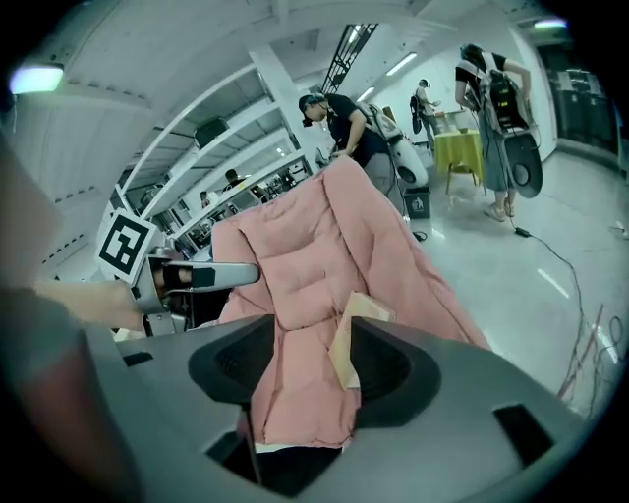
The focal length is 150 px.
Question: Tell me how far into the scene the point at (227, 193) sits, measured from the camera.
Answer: 109.7 centimeters

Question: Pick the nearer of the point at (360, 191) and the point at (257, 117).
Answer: The point at (360, 191)

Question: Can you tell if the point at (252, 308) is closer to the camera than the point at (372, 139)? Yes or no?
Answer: Yes

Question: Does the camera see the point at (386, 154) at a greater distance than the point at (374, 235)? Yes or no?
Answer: Yes

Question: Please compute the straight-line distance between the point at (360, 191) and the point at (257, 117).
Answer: 107.0 centimeters

